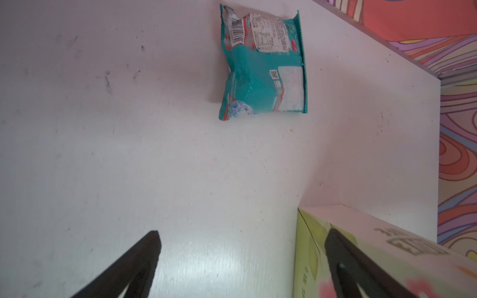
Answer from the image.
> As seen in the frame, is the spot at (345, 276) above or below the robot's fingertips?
Below.
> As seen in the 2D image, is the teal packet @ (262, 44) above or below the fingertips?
Above.
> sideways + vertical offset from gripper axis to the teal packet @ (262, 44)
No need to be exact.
Right: 3 cm, up: 10 cm.
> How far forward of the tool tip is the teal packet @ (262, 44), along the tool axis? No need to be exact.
18 cm.
